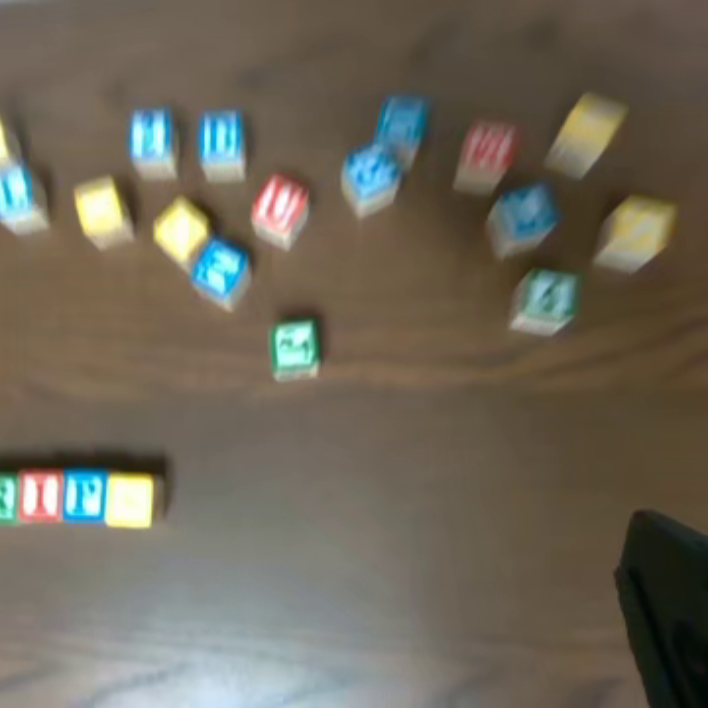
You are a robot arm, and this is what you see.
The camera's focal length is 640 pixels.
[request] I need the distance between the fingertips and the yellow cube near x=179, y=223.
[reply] 37.9 cm.
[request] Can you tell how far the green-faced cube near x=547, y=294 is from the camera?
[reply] 41.1 cm.
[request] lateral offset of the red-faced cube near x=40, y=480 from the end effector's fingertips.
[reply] 15.8 cm to the left.
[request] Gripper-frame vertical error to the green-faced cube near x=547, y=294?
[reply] 6.6 cm down.
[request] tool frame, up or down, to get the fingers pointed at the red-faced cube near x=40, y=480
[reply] Down.
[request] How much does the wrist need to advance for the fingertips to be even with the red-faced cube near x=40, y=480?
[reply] 27.5 cm.
